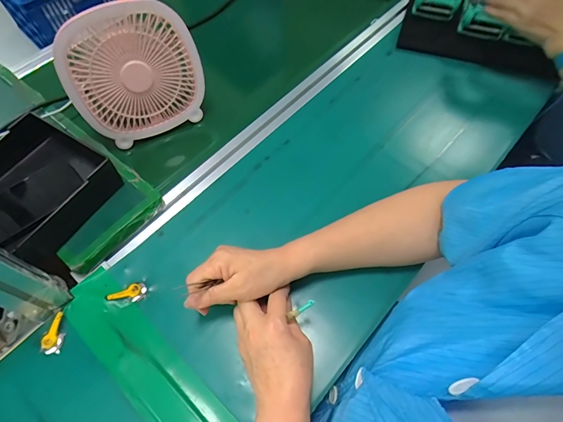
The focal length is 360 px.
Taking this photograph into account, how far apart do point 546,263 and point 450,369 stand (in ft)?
0.328

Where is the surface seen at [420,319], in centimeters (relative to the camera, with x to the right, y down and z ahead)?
(12.2, 9.5, 31.5)

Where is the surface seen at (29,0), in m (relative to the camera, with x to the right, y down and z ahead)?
(-0.975, -0.813, 1.391)

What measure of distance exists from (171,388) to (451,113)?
0.618 m

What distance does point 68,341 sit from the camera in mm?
427

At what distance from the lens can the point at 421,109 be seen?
2.120ft

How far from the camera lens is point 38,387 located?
402mm

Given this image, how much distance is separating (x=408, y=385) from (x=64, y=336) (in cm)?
39.0

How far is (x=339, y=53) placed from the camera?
3.081 feet

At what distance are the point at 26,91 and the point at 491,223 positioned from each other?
0.744 meters

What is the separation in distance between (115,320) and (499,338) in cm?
40.4

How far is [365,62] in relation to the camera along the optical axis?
676 millimetres

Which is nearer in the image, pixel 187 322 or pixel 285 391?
pixel 285 391

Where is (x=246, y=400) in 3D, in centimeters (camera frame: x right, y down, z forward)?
(-4.0, 21.6, 41.0)

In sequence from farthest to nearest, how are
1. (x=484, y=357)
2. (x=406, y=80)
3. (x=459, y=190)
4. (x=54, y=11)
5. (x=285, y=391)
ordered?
1. (x=54, y=11)
2. (x=406, y=80)
3. (x=459, y=190)
4. (x=285, y=391)
5. (x=484, y=357)

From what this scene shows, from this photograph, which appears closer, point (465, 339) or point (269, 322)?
point (465, 339)

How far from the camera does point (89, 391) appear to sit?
39.8cm

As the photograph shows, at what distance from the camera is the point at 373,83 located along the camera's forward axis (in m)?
0.653

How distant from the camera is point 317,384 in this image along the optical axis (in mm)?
462

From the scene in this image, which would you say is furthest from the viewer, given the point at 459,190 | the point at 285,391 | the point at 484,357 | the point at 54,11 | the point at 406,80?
the point at 54,11

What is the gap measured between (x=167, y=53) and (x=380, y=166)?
36.7 cm

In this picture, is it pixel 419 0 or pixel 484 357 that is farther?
pixel 419 0

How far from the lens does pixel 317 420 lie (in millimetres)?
428
